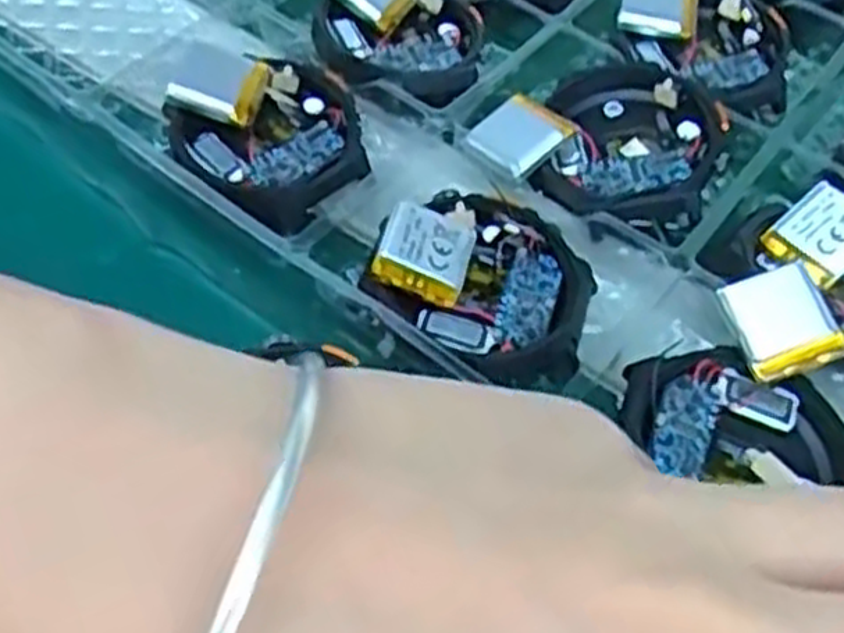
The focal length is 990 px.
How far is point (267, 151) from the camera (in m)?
0.249
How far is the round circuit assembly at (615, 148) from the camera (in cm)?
26.3
